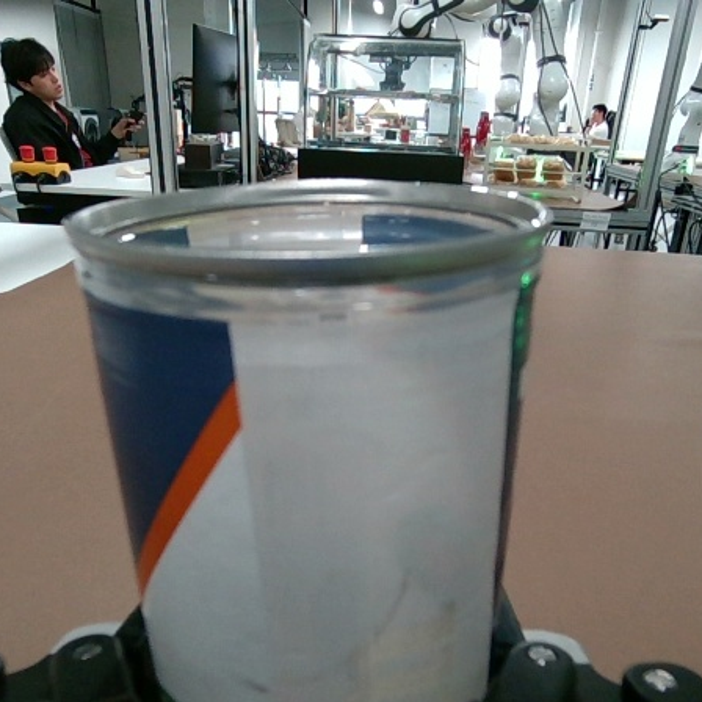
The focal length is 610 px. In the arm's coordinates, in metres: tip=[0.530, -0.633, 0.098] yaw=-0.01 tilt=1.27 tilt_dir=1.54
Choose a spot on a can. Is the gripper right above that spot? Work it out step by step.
Can: at (322, 472)
Spot straight below the gripper: (333, 612)
Offset right in the picture ≈ 0.001 m
Offset up in the picture ≈ -0.055 m, ignoring height (the point only appears above the landing spot because of the viewpoint)
Picture right, in the arm's axes = (cos(yaw), sin(yaw)) = (cos(-0.01), sin(-0.01)) = (1.000, -0.010)
Picture up, in the arm's axes = (-sin(yaw), cos(yaw)) = (0.010, 1.000)
Move = offset right × picture right + offset up × picture up = 0.001 × (1.000, -0.010) + (-0.055) × (0.010, 1.000) = (0.000, -0.055) m
New position = tip + move = (0.530, -0.633) + (0.000, -0.055) = (0.530, -0.688) m
Distance to move = √(0.000² + (-0.055)²) = 0.055 m
Lined up (within 0.02 m)? 0.055 ≥ 0.02, so no
